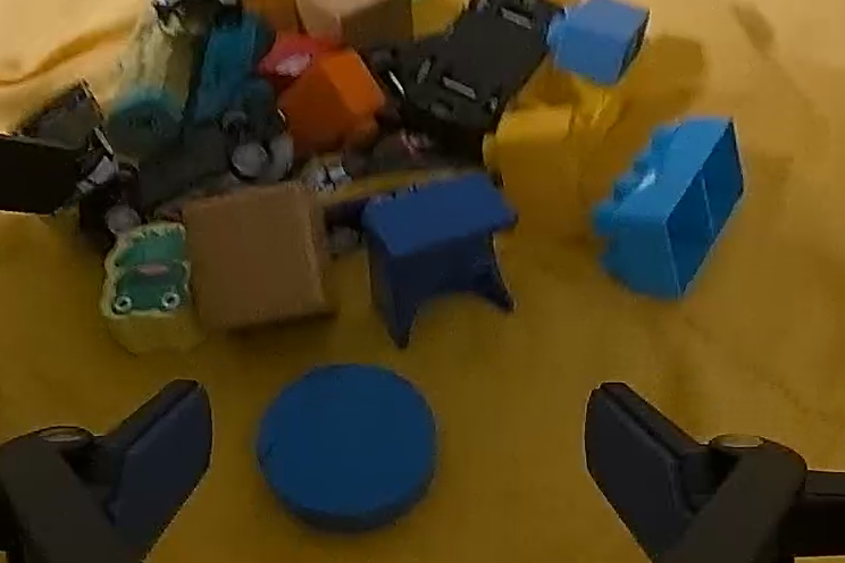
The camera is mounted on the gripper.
To fit around the blue disc located at (345, 448), the fingers should spread 3.8 centimeters.
